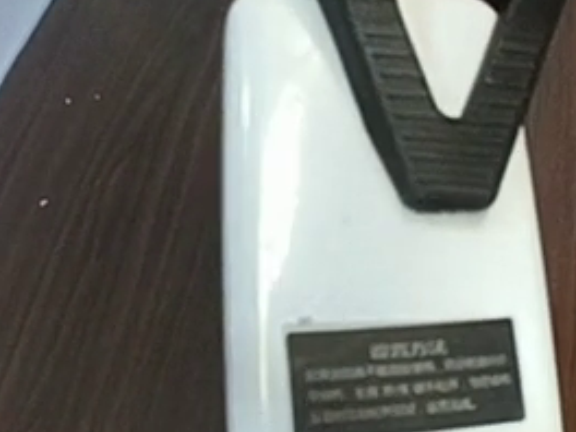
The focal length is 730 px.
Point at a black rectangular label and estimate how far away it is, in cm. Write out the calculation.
Position in the image: (437, 376)
Edges: (294, 388), (518, 369)
Size in the image = sqrt((518 - 294)^2 + (388 - 369)^2) = 225 px
Physical size ≈ 3.6 cm
Depth = focal length * physical size / size in the image = 730 * 3.6 / 225 = 11.7 cm
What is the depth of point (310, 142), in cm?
12.0
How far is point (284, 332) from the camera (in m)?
0.109
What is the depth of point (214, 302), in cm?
40.9
